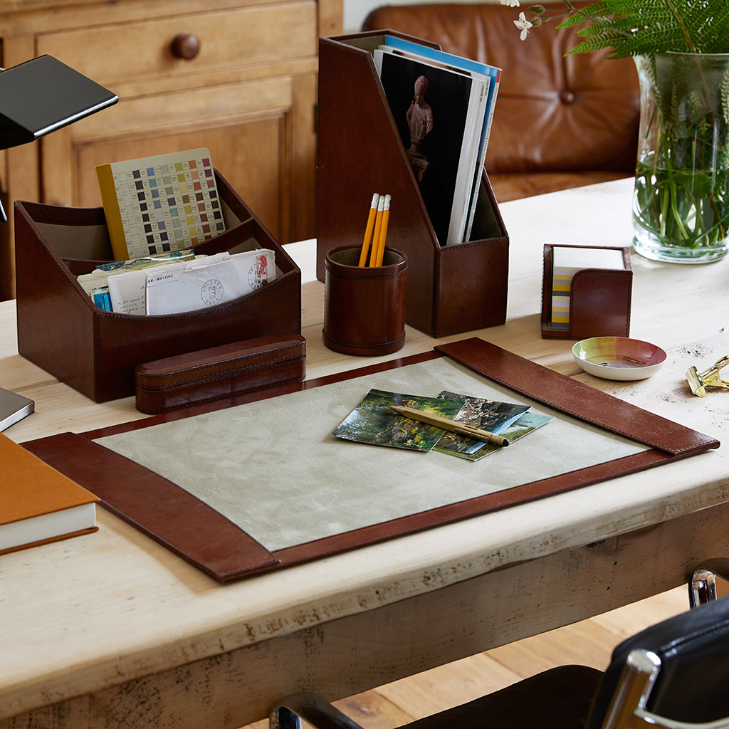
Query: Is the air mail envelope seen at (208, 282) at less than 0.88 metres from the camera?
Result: Nope
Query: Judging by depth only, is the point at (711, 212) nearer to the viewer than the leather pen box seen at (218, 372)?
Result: Nope
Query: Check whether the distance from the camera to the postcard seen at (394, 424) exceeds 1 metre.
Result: Yep
